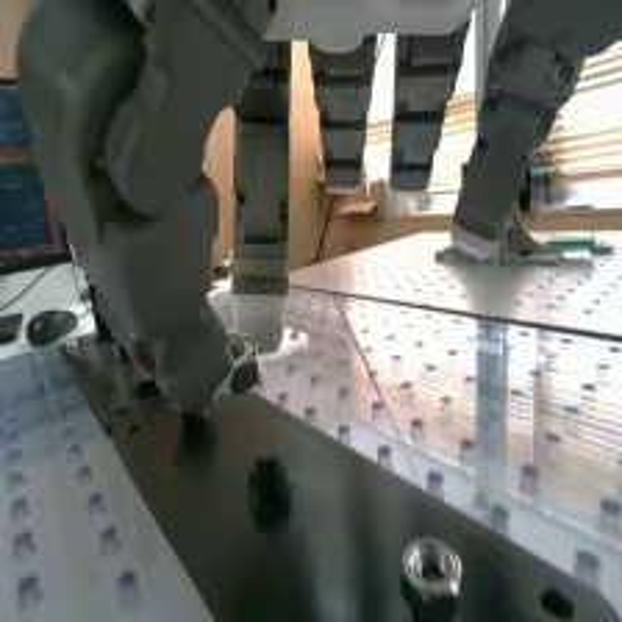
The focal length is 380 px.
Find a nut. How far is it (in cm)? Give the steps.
Position in the image: (434, 584)
Endpoints: (401, 578), (459, 578)
Size in the image = 459 - 401 = 58 px
Real size ~ 1.2 cm
Distance = focal length * real size / size in the image = 380 * 1.2 / 58 = 7.9 cm
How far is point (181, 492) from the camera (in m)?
0.143
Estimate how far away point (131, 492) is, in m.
0.156
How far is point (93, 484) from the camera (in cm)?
16.5
